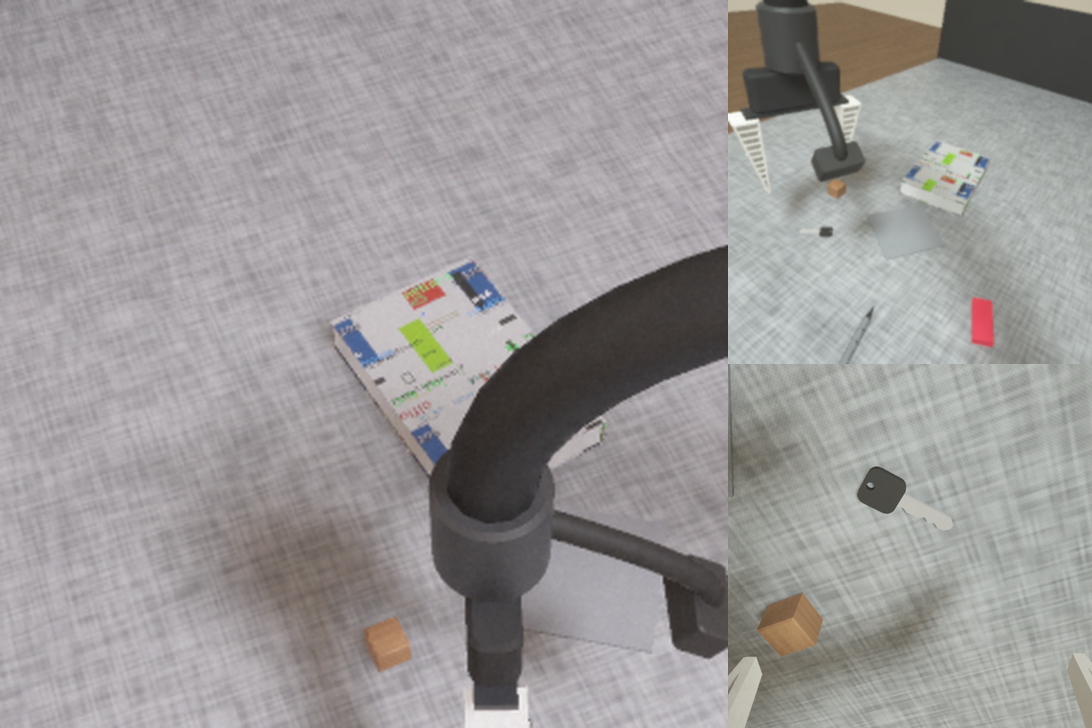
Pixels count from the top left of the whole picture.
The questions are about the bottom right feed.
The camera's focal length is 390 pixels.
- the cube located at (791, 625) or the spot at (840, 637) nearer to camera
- The cube located at (791, 625)
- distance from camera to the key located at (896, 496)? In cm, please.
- 18.8 centimetres
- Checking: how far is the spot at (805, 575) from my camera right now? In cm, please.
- 21.8 centimetres
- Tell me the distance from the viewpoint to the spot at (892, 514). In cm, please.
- 19.7 centimetres
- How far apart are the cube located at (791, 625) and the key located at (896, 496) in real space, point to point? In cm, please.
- 8.7 centimetres
